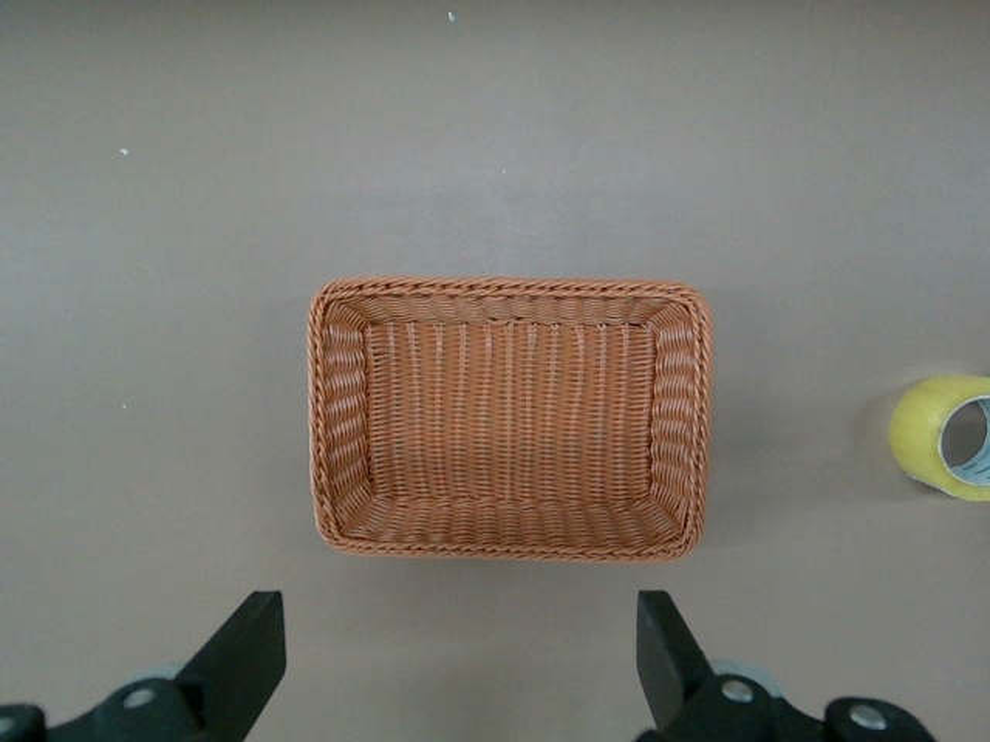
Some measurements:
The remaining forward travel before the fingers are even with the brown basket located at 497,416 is 16.3 inches.
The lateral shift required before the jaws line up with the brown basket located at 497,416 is 0.3 inches right.
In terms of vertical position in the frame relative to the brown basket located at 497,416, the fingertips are further down.
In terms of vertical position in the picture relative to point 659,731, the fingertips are further up.
